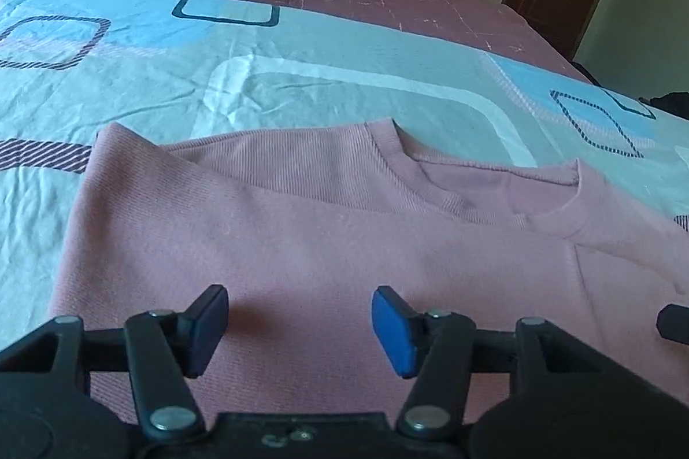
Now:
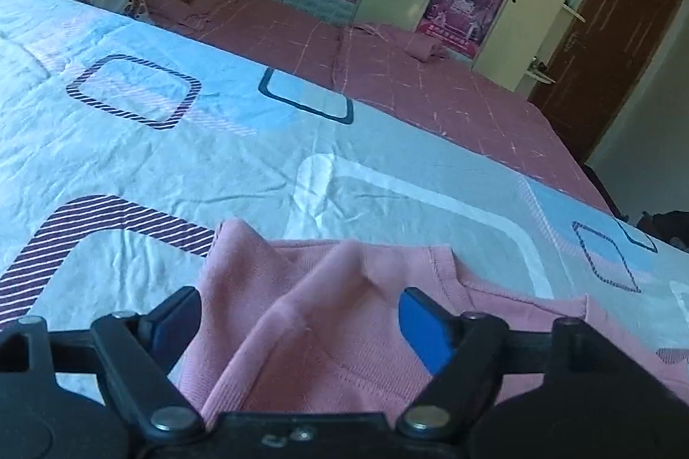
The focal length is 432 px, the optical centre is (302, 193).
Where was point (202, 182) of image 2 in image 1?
[102, 106]
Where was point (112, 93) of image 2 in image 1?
[19, 51]
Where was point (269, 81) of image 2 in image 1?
[185, 4]
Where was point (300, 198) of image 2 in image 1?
[211, 100]
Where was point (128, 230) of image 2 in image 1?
[23, 166]
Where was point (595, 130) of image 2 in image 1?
[577, 25]
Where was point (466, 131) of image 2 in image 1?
[435, 37]
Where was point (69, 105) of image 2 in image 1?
out of view
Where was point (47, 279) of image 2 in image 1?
out of view
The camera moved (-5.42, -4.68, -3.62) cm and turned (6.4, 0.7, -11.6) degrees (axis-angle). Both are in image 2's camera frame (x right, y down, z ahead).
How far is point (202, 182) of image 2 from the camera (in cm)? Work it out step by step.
Same point in image 1: (102, 106)
Lens distortion: too large to triangulate
Depth by eye ~ 30.2 cm
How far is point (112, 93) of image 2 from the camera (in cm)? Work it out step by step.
Same point in image 1: (19, 51)
Lens distortion: too large to triangulate
Depth by eye ~ 34.3 cm
